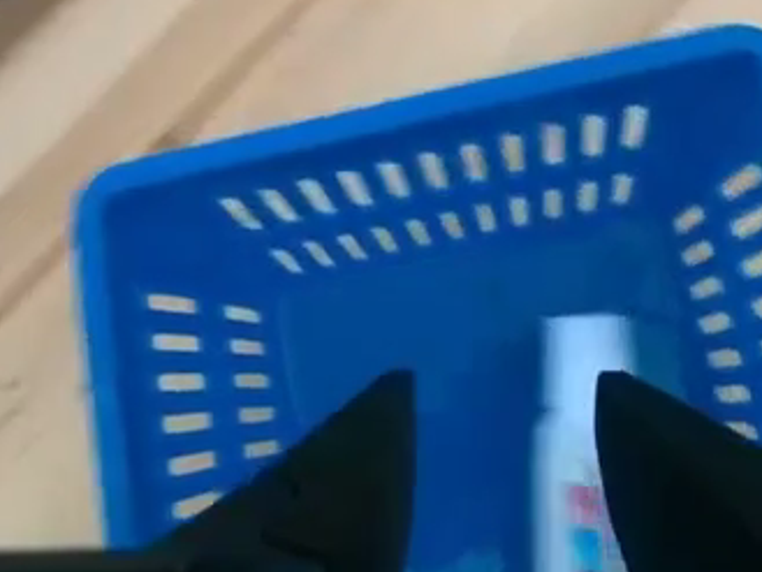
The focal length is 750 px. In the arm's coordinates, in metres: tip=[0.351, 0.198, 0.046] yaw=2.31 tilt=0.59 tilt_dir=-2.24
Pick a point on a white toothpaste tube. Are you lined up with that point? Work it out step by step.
White toothpaste tube: pixel (582, 519)
Going straight down, the gripper lands at: (515, 424)
Gap right in the picture ≈ 0.012 m
Gap up in the picture ≈ -0.018 m
Picture right, in the arm's axes = (cos(yaw), sin(yaw)) = (cos(2.31), sin(2.31)) = (-0.674, 0.739)
Picture up, in the arm's axes = (-sin(yaw), cos(yaw)) = (-0.739, -0.674)
Move = gap right × picture right + gap up × picture up = 0.012 × (-0.674, 0.739) + (-0.018) × (-0.739, -0.674) = (0.005, 0.021) m
New position = tip + move = (0.351, 0.198) + (0.005, 0.021) = (0.356, 0.219) m
Distance to move = √(0.005² + 0.021²) = 0.022 m
Lined up (within 0.02 m)? 0.022 ≥ 0.02, so no
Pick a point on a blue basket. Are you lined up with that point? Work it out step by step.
Blue basket: pixel (193, 353)
Going straight down, the gripper lands at: (515, 424)
Gap right in the picture ≈ -0.057 m
Gap up in the picture ≈ 0.012 m
Picture right, in the arm's axes = (cos(yaw), sin(yaw)) = (cos(2.31), sin(2.31)) = (-0.674, 0.739)
Picture up, in the arm's axes = (-sin(yaw), cos(yaw)) = (-0.739, -0.674)
Move = gap right × picture right + gap up × picture up = -0.057 × (-0.674, 0.739) + 0.012 × (-0.739, -0.674) = (0.030, -0.050) m
New position = tip + move = (0.351, 0.198) + (0.030, -0.050) = (0.381, 0.148) m
Distance to move = √(0.030² + (-0.050)²) = 0.058 m
Lined up (within 0.02 m)? 0.058 ≥ 0.02, so no
